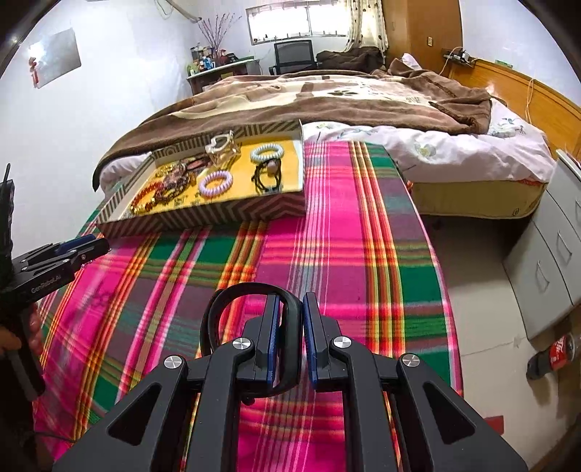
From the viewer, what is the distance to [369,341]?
0.143 meters

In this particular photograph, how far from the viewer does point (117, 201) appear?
302mm

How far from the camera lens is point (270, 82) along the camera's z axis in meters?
1.092

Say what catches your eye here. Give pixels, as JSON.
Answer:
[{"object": "black band", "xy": [232, 301]}]

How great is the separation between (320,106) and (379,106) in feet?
0.756

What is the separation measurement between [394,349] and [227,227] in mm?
205

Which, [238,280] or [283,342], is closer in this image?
[283,342]

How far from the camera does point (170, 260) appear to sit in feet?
0.730

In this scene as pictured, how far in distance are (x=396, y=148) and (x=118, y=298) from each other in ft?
2.007

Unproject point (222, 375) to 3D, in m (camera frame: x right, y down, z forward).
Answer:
(-0.022, 0.043, 0.062)

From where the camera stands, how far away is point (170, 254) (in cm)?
22.8

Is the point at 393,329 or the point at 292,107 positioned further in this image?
the point at 292,107

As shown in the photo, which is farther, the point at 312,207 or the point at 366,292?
the point at 312,207

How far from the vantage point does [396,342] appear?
138 millimetres

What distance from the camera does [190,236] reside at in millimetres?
242

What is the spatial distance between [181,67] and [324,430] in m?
2.810

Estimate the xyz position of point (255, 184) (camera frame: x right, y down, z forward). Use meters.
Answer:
(-0.045, -0.078, 0.287)

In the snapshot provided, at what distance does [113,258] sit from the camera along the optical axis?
24.1 centimetres
